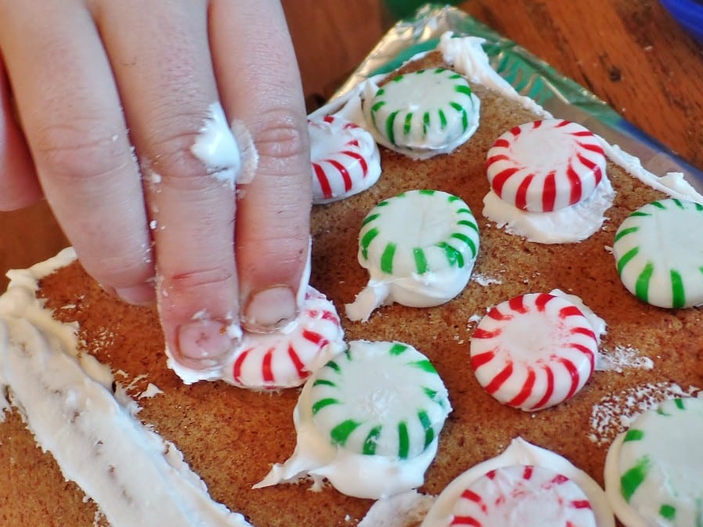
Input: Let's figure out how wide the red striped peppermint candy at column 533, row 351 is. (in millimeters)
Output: The red striped peppermint candy at column 533, row 351 measures 24 mm across.
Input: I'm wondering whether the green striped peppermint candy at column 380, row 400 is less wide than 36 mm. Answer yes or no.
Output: yes
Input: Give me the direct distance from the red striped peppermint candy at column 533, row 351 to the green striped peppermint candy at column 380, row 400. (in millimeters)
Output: The real-world distance between the red striped peppermint candy at column 533, row 351 and the green striped peppermint candy at column 380, row 400 is approximately 30 mm.
